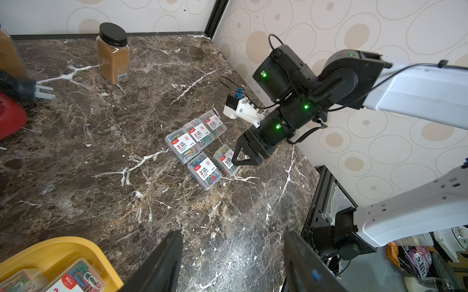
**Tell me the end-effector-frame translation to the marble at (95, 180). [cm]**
left 23.1 / down 8.7 / forward 16.0

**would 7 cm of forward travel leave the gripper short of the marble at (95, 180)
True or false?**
True.

